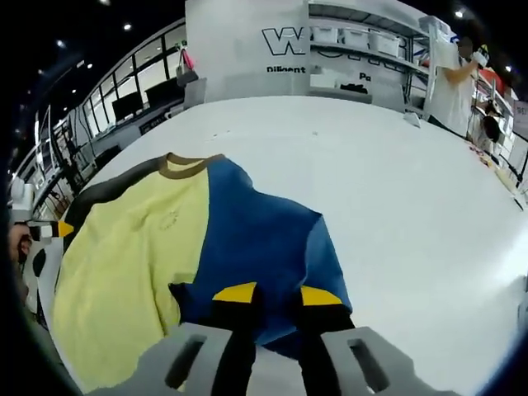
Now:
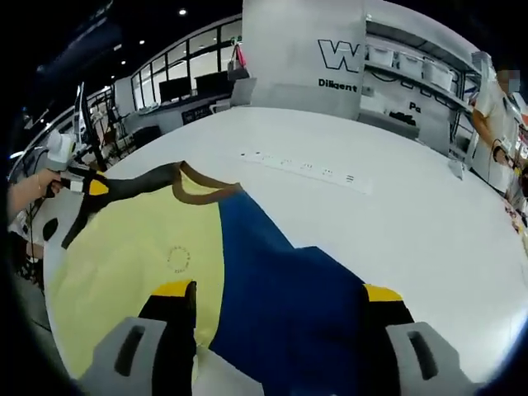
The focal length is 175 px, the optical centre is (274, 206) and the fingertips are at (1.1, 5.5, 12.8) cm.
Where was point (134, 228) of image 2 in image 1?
[130, 211]
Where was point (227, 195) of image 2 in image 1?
[213, 162]
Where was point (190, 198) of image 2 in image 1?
[178, 174]
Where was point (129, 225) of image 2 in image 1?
[124, 211]
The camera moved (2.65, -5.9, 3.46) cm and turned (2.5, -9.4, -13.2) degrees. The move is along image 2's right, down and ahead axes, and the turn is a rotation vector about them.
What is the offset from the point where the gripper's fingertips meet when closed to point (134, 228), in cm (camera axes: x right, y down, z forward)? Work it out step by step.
Same point in image 1: (130, 211)
Lens distortion: large, but it has little effect on this depth
With the camera's turn undone = (130, 211) rotated by (-2.5, 9.4, 13.2) degrees = (174, 191)
Disparity in x = 174 - 134 = 40 px
Pixels from centre = 174 - 274 = -100 px
Depth = (focal length · move right - pixels from centre · move ahead) / disparity = (175 · 2.65 - (-100) · 3.46) / 40 = (463.75 - (-346)) / 40 = 809.75 / 40 = 20.2 cm
Right of the camera ≈ -21.3 cm
Down from the camera ≈ 3.4 cm
From the fingertips = (right, down, depth) - fingertips = (-21.3, 3.4, 20.2) - (1.1, 5.5, 12.8) = (-22.4, -2.1, 7.4) cm
Between the fingers? no
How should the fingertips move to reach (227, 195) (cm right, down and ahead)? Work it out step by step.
Same point in image 1: (213, 162)
Lens distortion: too large to triangulate
Depth ≈ 25.0 cm
Right of the camera ≈ -6.9 cm
Down from the camera ≈ -1.6 cm
From the fingertips = (right, down, depth) - fingertips = (-6.9, -1.6, 25.0) - (1.1, 5.5, 12.8) = (-8.0, -7.1, 12.2) cm
Between the fingers? no
